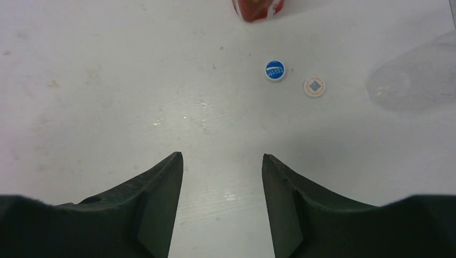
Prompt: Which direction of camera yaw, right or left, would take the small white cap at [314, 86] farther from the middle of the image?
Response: Left

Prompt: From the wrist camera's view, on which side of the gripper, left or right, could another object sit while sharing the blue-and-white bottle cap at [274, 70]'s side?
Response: Right

